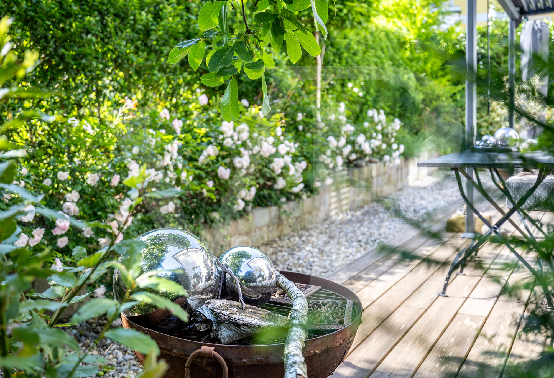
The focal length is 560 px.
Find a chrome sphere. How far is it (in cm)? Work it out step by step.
Position in the image: (173, 259)
Endpoints: (114, 276), (215, 259)
Size in pixels = sqrt((215 - 114)^2 + (276 - 259)^2) = 102 px
True size ≈ 27.0 cm
Depth = focal length * true size / size in pixels = 560 * 27.0 / 102 = 148.2 cm
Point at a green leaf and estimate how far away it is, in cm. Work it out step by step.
Position in the image: (161, 304)
Endpoints: (135, 292), (188, 315)
Size in pixels = sqrt((188 - 135)^2 + (315 - 292)^2) = 58 px
True size ≈ 9.0 cm
Depth = focal length * true size / size in pixels = 560 * 9.0 / 58 = 86.9 cm
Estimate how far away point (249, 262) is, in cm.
166.4
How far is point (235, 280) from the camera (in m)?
1.576
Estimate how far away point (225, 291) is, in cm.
164.3
